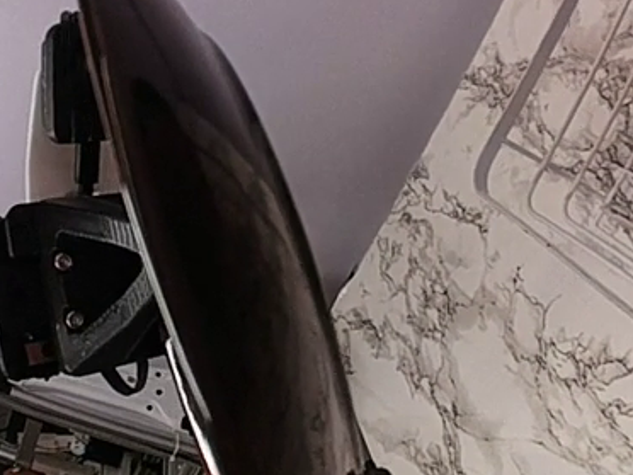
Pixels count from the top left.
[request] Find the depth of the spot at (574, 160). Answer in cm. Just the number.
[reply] 42.1
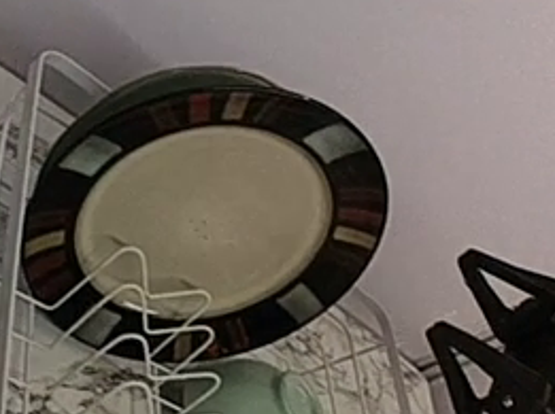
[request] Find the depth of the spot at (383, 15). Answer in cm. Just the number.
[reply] 60.2
